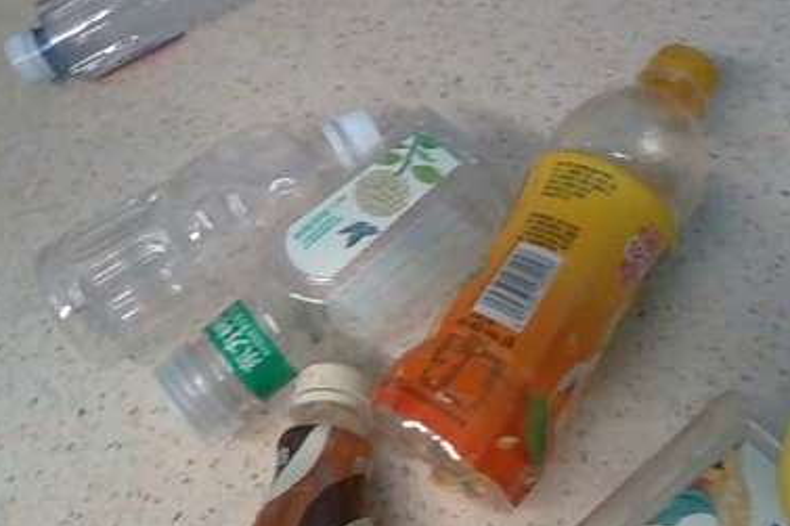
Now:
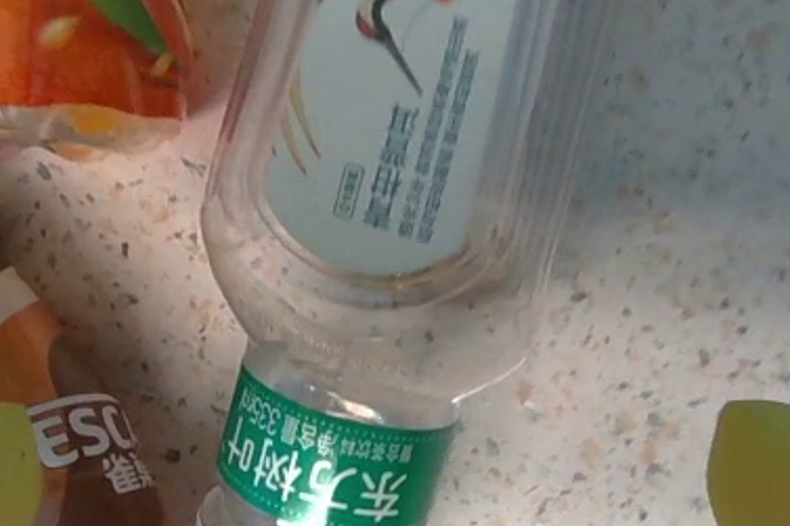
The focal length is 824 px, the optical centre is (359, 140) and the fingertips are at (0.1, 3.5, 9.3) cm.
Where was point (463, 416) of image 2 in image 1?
out of view
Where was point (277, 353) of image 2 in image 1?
out of view
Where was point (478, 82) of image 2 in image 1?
out of view
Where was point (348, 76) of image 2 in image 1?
out of view
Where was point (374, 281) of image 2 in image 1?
out of view
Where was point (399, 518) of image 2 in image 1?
out of view
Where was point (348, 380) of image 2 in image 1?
out of view
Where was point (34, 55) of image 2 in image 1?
[491, 446]
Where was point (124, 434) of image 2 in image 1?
out of view
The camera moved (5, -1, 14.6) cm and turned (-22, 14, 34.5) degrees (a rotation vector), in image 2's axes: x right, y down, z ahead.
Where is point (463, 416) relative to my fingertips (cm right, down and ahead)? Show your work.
Match in image 1: out of view, so can't triangulate
Depth ≈ 17.0 cm
Right of the camera = (x - centre x) × depth / focal length = (463 - 359) × 17.0 / 824 = 2.1 cm
Down from the camera = (y - centre y) × depth / focal length = (416 - 140) × 17.0 / 824 = 5.7 cm
From the fingertips = (right, down, depth) - fingertips = (2.1, 5.7, 17.0) - (0.1, 3.5, 9.3) = (2.0, 2.2, 7.7) cm
Is that point where the fingertips would close? no
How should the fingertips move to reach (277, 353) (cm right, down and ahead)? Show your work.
Match in image 1: out of view, so can't triangulate
Depth ≈ 13.3 cm
Right of the camera = (x - centre x) × depth / focal length = (277 - 359) × 13.3 / 824 = -1.3 cm
Down from the camera = (y - centre y) × depth / focal length = (353 - 140) × 13.3 / 824 = 3.4 cm
From the fingertips = (right, down, depth) - fingertips = (-1.3, 3.4, 13.3) - (0.1, 3.5, 9.3) = (-1.4, -0.1, 4.0) cm
Is that point where the fingertips would close? no
